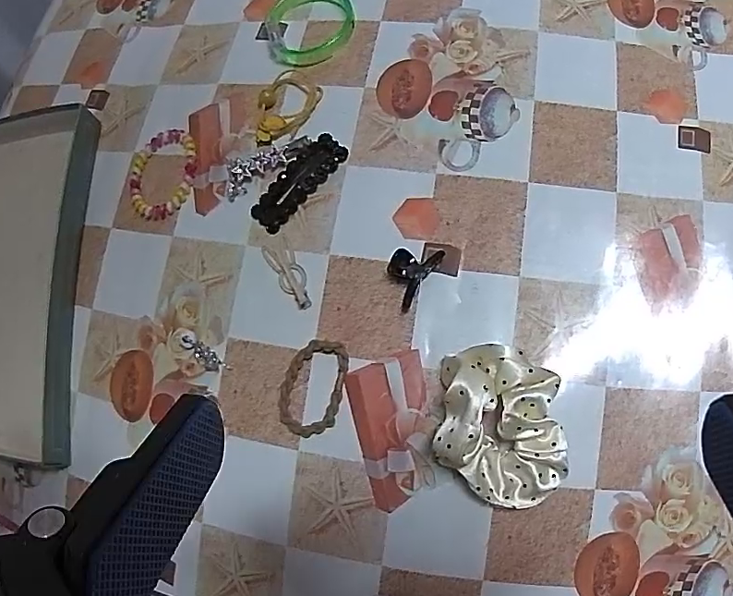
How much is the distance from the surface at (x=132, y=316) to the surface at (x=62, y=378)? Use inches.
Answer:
3.2 inches
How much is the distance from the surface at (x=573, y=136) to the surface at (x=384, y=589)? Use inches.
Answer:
13.2 inches
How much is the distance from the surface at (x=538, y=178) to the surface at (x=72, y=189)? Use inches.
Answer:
14.4 inches
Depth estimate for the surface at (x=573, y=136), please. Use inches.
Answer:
14.6 inches
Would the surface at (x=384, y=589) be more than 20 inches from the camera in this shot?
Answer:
no
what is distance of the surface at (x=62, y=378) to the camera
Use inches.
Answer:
15.8 inches
